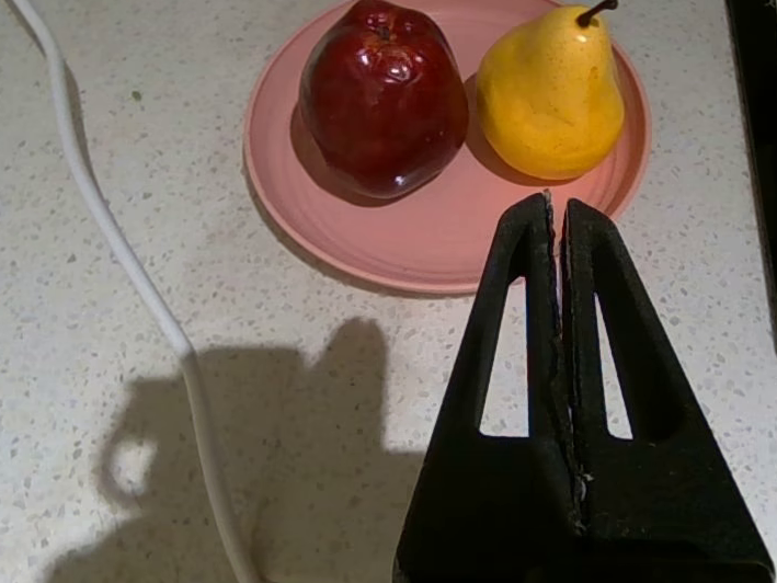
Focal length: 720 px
Query: If the arm must stay on the far side of the red apple from the yellow pear, which side of the red apple should it be on, right or left?
[A] right
[B] left
Result: [B]
Query: Keeping the yellow pear visible while masking the red apple, from which side of the image should a card slide in: right or left?
[A] left
[B] right
Result: [A]
